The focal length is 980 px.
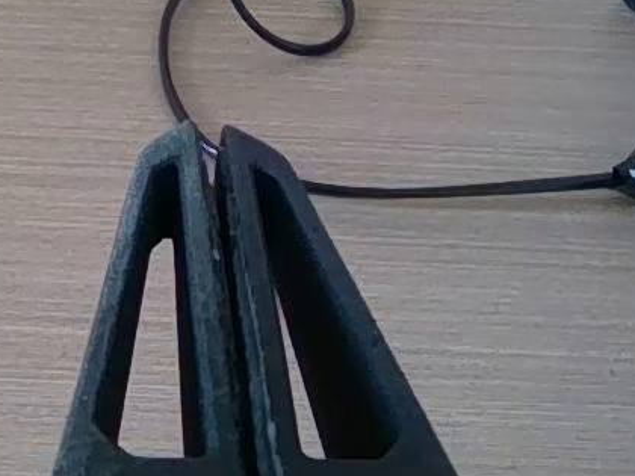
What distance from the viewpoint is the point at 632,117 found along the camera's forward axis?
358mm

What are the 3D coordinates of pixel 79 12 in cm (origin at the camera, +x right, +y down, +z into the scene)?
(-8.7, -8.3, 34.7)

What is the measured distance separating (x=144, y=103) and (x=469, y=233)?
112 mm

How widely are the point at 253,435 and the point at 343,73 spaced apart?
0.901 ft

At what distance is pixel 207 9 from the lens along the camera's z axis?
0.36 metres

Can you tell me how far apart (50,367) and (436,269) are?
0.12 meters

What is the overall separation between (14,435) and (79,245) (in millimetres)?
63

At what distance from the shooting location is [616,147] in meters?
0.35

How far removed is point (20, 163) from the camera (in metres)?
0.30

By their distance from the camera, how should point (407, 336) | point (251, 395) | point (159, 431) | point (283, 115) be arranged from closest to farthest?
point (251, 395) < point (159, 431) < point (407, 336) < point (283, 115)

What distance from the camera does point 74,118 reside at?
315 mm

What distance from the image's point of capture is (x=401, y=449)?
0.09 metres

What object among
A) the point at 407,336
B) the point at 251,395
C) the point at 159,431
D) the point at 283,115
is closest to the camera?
the point at 251,395

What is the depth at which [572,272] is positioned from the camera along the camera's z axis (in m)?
0.31

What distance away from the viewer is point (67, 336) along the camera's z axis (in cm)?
26.5

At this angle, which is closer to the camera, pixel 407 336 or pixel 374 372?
pixel 374 372

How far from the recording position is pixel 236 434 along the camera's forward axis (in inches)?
3.34

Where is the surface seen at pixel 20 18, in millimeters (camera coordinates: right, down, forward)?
(-108, -80, 340)

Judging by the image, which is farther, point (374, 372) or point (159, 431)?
point (159, 431)

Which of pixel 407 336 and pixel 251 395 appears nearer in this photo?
pixel 251 395

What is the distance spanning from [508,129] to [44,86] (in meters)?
0.16

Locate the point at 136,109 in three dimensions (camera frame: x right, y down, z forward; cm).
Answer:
(-6.1, -4.3, 32.2)

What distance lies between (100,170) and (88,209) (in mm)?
16
